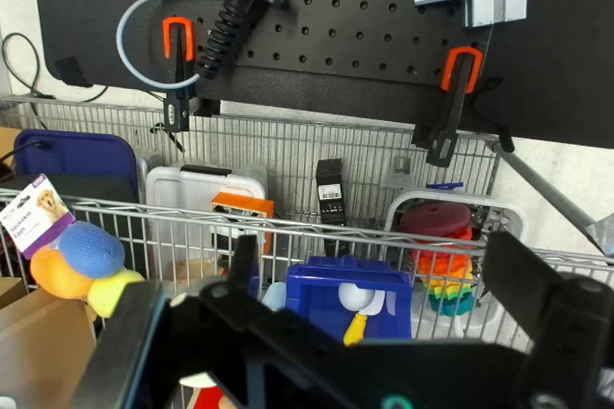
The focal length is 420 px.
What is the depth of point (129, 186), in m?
0.948
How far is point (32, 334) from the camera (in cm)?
55.8
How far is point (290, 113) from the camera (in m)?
1.136
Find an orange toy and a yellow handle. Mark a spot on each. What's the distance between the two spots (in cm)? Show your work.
Orange toy: pixel (59, 280), depth ≈ 53.8 cm
Yellow handle: pixel (355, 331), depth ≈ 53.8 cm
Difference in the image plane ≈ 38.6 cm
Depth difference = 53.8 - 53.8 = 0.0 cm
Distance = √(difference in the image plane² + depth difference²) = √(38.6² + 0.0²) = 38.6 cm
